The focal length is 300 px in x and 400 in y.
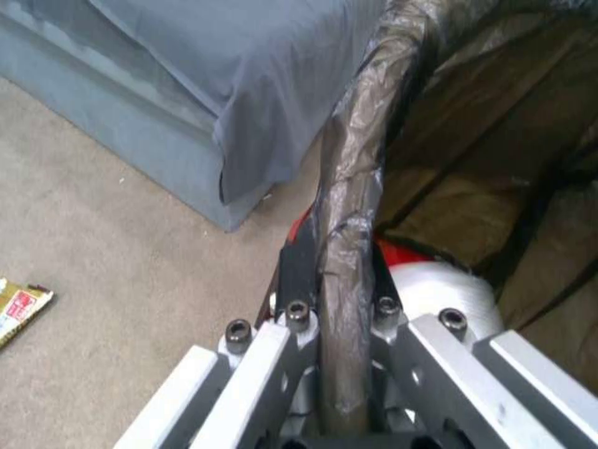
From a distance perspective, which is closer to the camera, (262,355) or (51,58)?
(262,355)

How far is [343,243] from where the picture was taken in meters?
0.104

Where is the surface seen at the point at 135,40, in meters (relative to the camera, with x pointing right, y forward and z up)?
(-0.254, 0.481, 0.225)

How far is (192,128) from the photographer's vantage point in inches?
20.90

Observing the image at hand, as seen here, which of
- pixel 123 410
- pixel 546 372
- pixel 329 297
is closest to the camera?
pixel 546 372

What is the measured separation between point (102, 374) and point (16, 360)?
120 mm

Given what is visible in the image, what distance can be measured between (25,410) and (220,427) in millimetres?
517

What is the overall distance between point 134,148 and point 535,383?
29.32 inches

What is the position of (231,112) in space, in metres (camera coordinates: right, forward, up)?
(-0.094, 0.444, 0.127)

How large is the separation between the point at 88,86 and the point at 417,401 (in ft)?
2.557

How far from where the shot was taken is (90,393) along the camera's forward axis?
442 millimetres

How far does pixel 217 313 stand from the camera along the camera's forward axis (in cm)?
55.4

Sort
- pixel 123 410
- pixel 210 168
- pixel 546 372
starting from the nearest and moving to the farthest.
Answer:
1. pixel 546 372
2. pixel 123 410
3. pixel 210 168

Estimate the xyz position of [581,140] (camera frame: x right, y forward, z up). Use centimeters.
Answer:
(16.8, 17.8, 4.0)

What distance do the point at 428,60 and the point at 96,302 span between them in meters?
0.573

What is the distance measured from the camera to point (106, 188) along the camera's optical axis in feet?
2.194

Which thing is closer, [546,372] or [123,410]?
[546,372]

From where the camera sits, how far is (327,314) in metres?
0.100

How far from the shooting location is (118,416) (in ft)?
1.419

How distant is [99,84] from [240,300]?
435mm

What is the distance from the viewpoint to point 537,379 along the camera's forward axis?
7.3 cm

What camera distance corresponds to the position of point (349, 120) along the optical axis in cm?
11.7

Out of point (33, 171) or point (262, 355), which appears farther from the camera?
point (33, 171)
